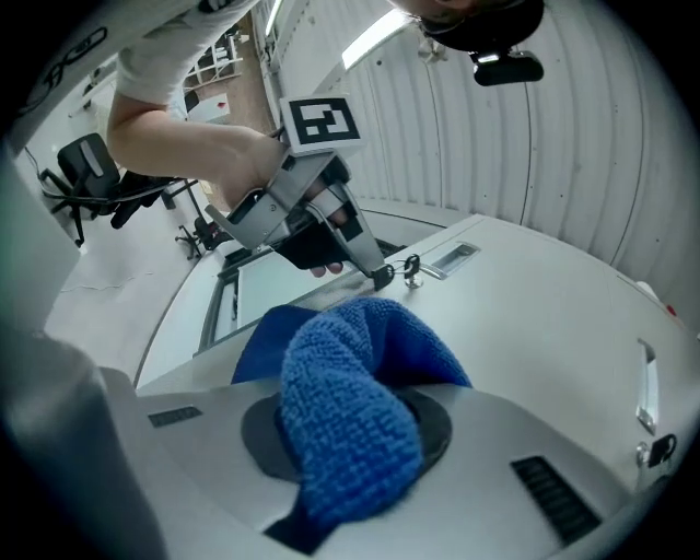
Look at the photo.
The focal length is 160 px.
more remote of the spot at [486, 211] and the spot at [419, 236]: the spot at [419, 236]
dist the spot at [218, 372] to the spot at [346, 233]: 19.4 cm
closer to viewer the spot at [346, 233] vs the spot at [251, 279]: the spot at [346, 233]
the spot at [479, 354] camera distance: 10.2 cm
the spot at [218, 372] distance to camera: 13.0 cm
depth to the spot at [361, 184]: 232.7 cm
